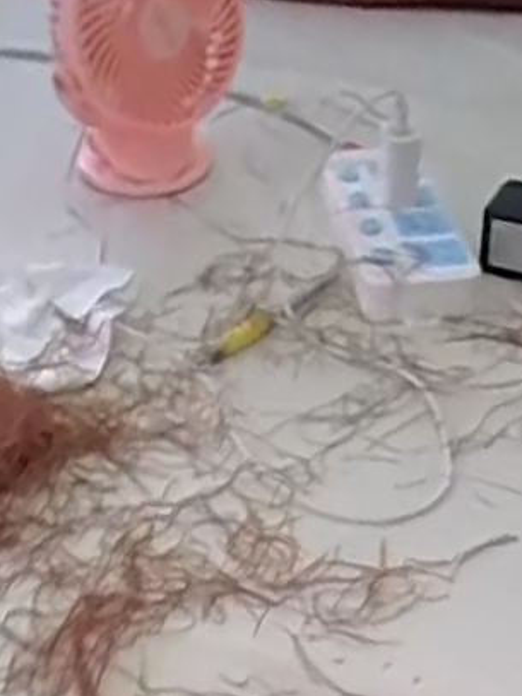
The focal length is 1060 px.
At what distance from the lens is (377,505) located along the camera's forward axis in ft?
1.68

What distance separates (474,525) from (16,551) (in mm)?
214

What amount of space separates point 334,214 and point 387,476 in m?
0.25

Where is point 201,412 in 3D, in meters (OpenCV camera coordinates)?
(-0.032, 0.035, 0.572)

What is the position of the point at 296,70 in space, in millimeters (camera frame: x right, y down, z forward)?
(30, -244, 975)

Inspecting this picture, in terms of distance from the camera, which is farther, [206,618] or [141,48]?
[141,48]

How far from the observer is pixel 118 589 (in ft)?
1.49

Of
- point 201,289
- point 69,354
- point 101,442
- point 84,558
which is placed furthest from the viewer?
point 201,289

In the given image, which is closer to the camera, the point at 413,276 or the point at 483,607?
the point at 483,607

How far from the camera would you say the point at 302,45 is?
1006mm

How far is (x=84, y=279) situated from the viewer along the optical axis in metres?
0.68

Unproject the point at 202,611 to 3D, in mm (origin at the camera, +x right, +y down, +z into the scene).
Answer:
(-25, 113, 448)

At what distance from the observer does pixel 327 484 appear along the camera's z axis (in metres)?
0.52

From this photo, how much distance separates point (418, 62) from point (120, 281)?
1.621ft

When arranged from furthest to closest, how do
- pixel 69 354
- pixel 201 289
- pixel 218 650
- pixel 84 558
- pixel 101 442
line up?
pixel 201 289, pixel 69 354, pixel 101 442, pixel 84 558, pixel 218 650

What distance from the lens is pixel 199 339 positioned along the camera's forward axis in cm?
63.4

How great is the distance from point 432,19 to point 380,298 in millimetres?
456

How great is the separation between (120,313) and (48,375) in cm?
7.2

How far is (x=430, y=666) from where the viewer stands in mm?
423

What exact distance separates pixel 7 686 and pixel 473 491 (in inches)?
9.47

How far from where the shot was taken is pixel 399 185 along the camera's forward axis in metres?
0.70

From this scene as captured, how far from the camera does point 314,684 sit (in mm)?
415

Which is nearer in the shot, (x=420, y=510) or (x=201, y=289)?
(x=420, y=510)
